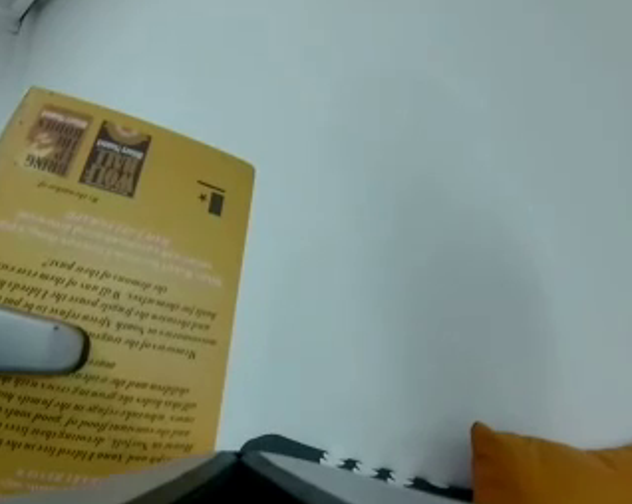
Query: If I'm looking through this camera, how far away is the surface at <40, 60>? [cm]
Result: 110.9 cm.
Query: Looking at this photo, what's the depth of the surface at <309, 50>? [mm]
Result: 610 mm.
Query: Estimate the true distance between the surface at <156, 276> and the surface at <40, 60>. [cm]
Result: 199.4 cm.
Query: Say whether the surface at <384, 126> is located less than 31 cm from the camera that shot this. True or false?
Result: False.
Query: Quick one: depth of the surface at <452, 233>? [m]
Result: 0.507 m.
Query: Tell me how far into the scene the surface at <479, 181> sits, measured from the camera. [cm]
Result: 49.5 cm.
